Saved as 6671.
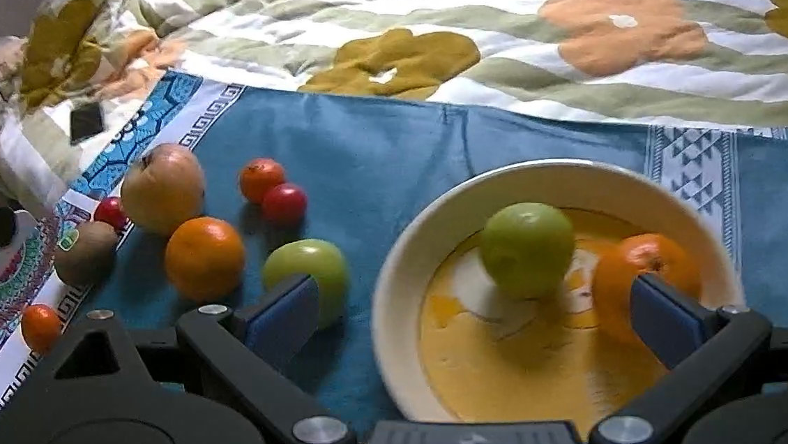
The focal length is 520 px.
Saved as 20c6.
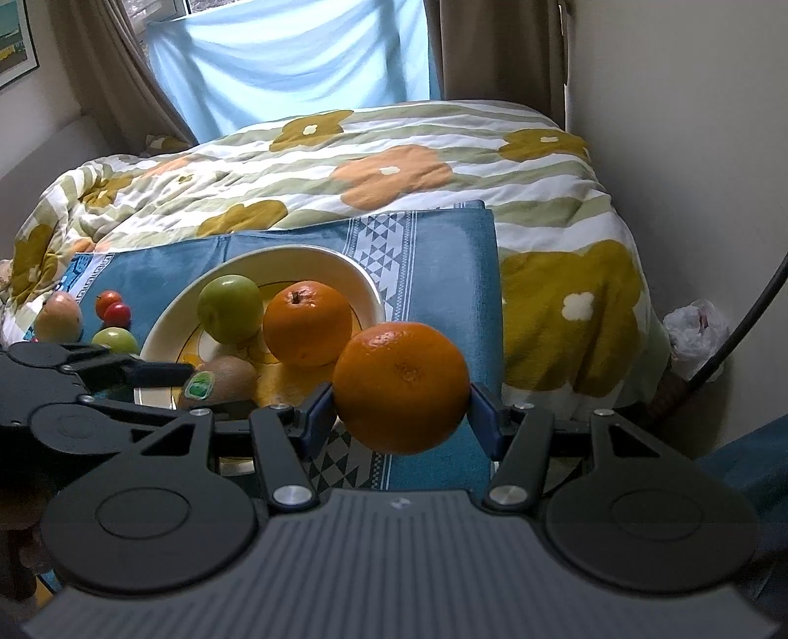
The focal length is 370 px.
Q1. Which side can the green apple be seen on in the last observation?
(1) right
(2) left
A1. 2

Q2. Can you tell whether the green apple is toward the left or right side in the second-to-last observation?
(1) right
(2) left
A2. 1

